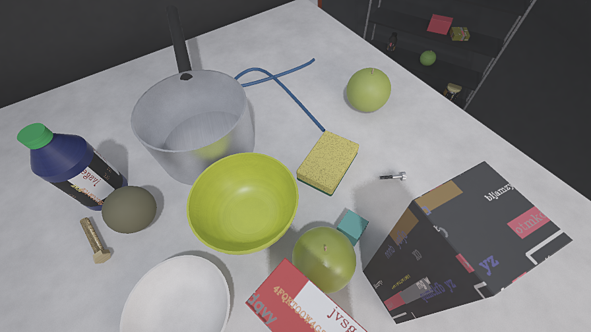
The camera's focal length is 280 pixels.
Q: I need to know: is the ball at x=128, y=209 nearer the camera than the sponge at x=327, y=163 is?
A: yep
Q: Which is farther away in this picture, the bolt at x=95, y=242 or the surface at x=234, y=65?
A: the surface at x=234, y=65
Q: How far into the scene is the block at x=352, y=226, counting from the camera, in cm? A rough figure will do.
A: around 37cm
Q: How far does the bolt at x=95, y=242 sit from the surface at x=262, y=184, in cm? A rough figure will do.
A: around 24cm
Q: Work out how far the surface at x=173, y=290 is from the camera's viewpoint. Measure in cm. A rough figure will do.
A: around 36cm
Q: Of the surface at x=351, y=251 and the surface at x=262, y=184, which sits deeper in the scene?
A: the surface at x=262, y=184
